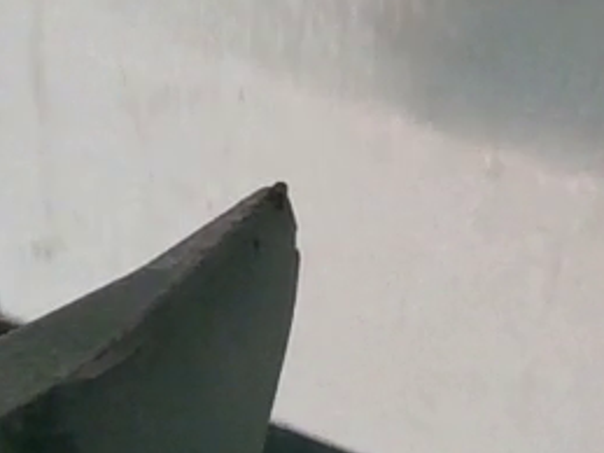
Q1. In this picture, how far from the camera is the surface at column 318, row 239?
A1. 195 mm

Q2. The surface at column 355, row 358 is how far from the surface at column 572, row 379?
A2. 44 mm

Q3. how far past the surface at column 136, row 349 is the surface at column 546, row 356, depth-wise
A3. 88 mm

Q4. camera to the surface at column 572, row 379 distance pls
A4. 184 mm

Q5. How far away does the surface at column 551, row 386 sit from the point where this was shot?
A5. 187 mm

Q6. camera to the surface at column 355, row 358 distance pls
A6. 206 mm

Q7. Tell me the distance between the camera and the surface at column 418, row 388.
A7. 203 mm

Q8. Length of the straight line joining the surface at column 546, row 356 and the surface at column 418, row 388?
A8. 29 mm

